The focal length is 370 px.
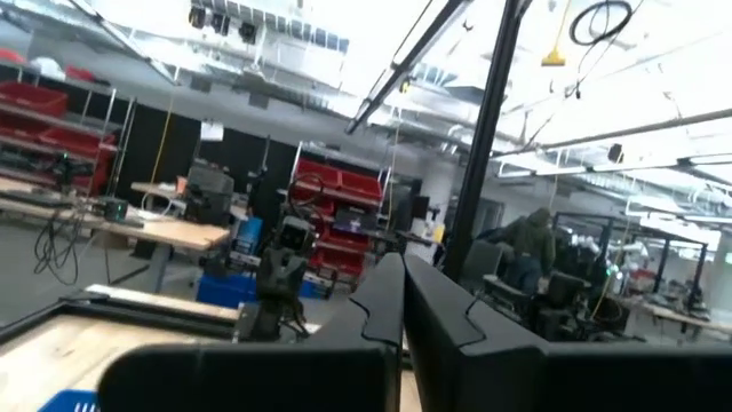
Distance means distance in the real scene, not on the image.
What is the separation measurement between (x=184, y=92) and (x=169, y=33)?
2.340 feet

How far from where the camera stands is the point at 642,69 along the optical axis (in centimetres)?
343.2

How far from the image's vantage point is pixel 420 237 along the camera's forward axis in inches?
158.12

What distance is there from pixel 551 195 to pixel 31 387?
5.650 meters

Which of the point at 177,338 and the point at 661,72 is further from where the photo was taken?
the point at 661,72

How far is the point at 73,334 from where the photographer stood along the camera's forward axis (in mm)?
605

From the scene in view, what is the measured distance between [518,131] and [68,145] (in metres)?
5.326

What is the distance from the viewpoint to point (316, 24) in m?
3.812

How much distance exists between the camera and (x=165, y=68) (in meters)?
4.455

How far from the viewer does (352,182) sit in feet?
15.125

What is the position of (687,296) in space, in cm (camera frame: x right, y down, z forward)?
(346.2, 93.8, 397.7)

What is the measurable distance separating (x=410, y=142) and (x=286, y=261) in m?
4.684

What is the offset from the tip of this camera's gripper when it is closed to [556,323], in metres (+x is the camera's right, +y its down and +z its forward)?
(0.391, 0.222, 0.678)

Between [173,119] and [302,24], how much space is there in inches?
74.60

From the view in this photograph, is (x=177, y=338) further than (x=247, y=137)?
No

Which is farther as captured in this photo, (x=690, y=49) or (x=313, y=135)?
(x=313, y=135)

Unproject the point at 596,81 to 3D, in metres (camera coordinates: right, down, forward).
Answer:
(2.305, -1.303, 3.719)

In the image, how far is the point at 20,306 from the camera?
7.670 ft

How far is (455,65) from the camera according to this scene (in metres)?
4.030

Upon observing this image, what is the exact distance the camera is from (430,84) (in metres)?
4.394

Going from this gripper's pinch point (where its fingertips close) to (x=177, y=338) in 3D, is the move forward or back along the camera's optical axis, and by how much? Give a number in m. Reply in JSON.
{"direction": "forward", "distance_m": 0.573}

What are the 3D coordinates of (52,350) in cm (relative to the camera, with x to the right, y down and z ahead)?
(-47.3, 20.9, 54.7)

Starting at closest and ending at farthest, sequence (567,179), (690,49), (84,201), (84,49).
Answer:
(84,201) → (690,49) → (84,49) → (567,179)

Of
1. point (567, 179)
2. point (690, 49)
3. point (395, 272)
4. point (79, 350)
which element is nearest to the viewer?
point (395, 272)

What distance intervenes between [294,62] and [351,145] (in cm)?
125.7

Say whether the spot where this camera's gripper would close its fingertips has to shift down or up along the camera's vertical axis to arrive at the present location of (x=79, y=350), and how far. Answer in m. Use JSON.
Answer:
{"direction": "down", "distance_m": 0.197}

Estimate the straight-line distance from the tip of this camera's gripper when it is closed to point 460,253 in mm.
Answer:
714
